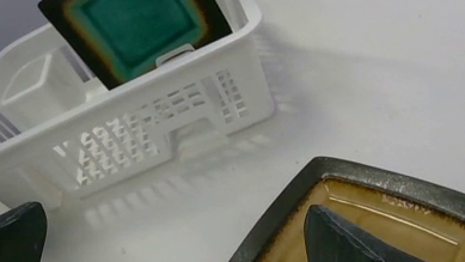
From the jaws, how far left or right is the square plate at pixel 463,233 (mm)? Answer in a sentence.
Relative to the jaws, the side-to-side position of the square plate at pixel 463,233 is 220 mm right.

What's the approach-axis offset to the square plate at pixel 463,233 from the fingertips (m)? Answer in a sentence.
Along the tool axis, the square plate at pixel 463,233 sits beyond the tool tip by 0.108 m.

